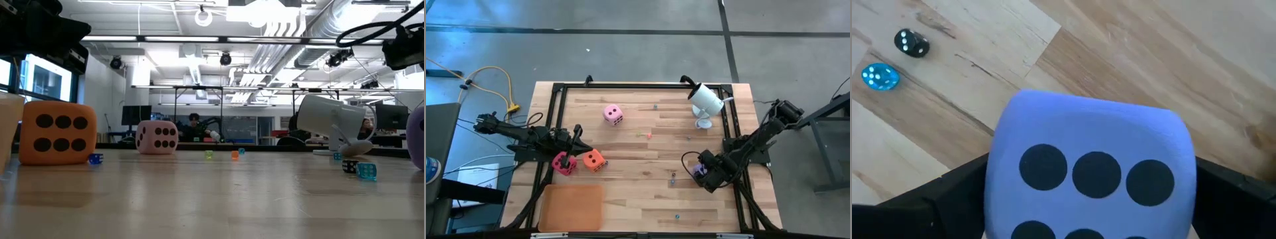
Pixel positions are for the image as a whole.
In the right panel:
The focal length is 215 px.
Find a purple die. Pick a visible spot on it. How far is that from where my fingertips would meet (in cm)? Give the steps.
Where the fingertips would meet: at (1089, 154), depth ≈ 10.9 cm
Purple die: at (1091, 173), depth ≈ 6.9 cm
Forward = object depth - fingertip depth = 6.9 - 10.9 = -4.0 cm
Right of the fingertips ≈ -0.3 cm
Down from the fingertips ≈ -0.1 cm
Straight-line distance = sqrt(forward^2 + right^2 + down^2) = sqrt((-4.0)^2 + (-0.3)^2 + (-0.1)^2) = 4.0 cm
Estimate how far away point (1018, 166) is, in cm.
6.9
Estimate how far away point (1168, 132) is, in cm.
6.9
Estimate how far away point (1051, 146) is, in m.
0.068
